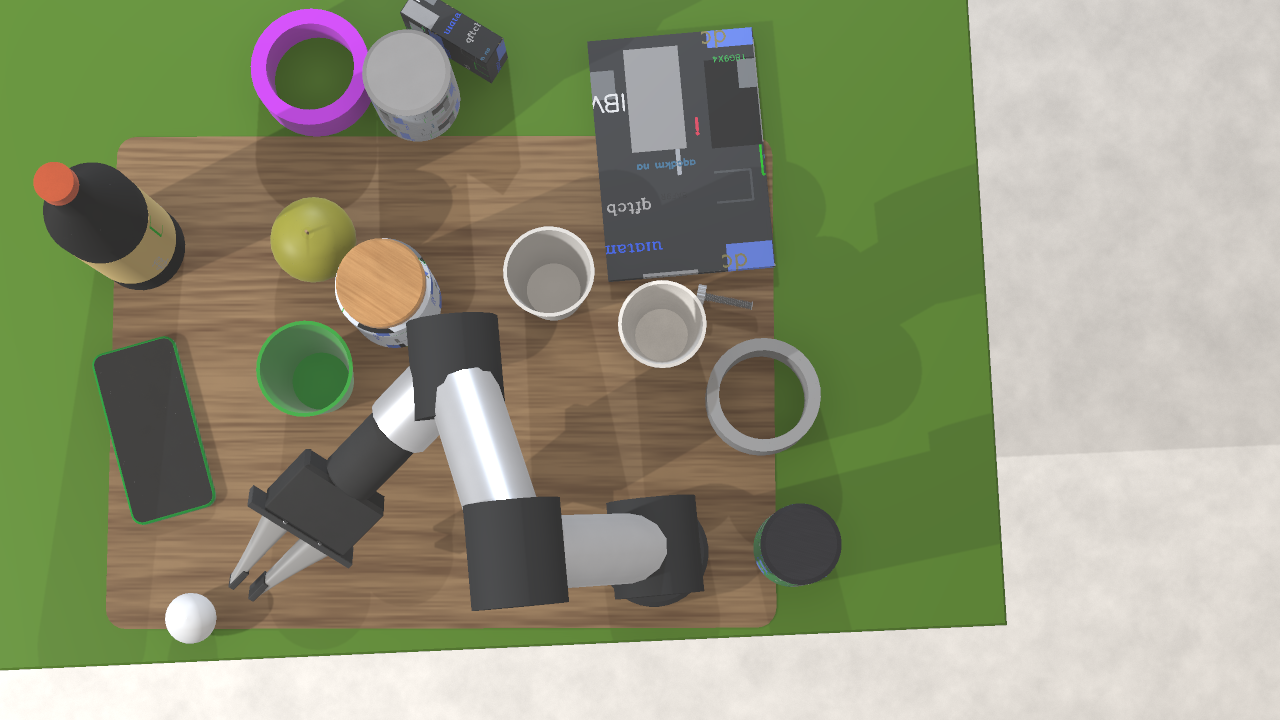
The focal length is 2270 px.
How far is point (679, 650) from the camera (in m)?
2.74
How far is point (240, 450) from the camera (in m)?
1.97
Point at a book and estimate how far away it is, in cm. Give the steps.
Position in the image: (680, 154)
Endpoints: (670, 34), (691, 274)
Apparent size = √((691 − 670)² + (274 − 34)²) = 241 px
Physical size ≈ 21.4 cm
Depth = focal length × physical size ÷ apparent size = 2270 × 21.4 ÷ 241 = 201.6 cm
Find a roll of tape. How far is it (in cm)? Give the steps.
Position in the image: (783, 356)
Endpoints: (727, 443), (797, 349)
Apparent size = √((797 − 727)² + (443 − 349)²) = 117 px
Physical size ≈ 10.1 cm
Depth = focal length × physical size ÷ apparent size = 2270 × 10.1 ÷ 117 = 196.0 cm
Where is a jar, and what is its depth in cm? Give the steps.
Position in the image: (385, 290)
Endpoints: (353, 323), (420, 256)
Apparent size = √((420 − 353)² + (323 − 256)²) = 95 px
Physical size ≈ 7.8 cm
Depth = focal length × physical size ÷ apparent size = 2270 × 7.8 ÷ 95 = 186.4 cm
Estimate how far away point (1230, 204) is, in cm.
280.4
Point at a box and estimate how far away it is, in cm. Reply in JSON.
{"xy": [457, 36], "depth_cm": 193.6}
